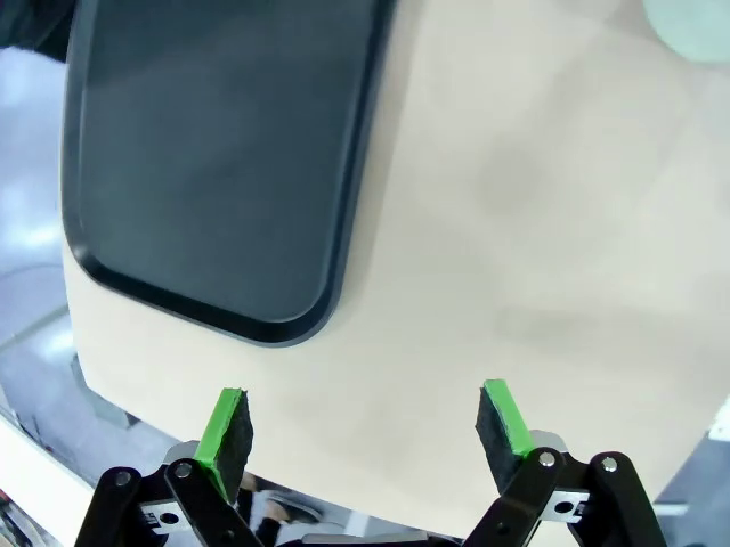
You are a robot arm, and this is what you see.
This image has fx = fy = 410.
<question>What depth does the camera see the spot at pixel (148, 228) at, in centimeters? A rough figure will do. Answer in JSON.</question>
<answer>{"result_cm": 29}</answer>
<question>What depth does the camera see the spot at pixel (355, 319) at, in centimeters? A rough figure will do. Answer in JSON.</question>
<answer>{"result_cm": 27}</answer>
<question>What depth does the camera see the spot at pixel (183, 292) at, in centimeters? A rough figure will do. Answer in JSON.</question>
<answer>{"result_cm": 30}</answer>
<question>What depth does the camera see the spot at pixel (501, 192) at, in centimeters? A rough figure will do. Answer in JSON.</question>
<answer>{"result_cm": 22}</answer>
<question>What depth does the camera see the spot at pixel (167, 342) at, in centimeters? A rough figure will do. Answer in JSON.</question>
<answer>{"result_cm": 33}</answer>
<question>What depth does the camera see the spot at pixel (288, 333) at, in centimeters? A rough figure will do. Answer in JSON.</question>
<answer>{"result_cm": 28}</answer>
